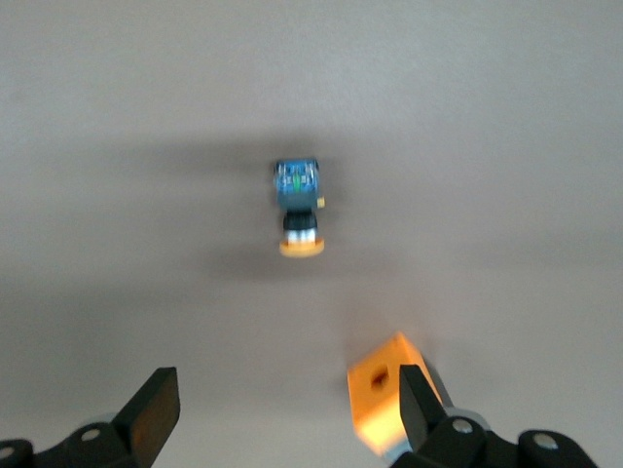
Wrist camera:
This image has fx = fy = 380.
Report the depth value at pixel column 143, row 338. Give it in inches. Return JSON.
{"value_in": 14.7}
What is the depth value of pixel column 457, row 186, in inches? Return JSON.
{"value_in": 12.8}
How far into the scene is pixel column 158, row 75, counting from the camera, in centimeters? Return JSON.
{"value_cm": 29.9}
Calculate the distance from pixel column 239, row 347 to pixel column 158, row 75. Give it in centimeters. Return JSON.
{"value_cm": 25.6}
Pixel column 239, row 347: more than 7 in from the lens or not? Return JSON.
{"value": true}
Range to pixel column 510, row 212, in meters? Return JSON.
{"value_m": 0.332}
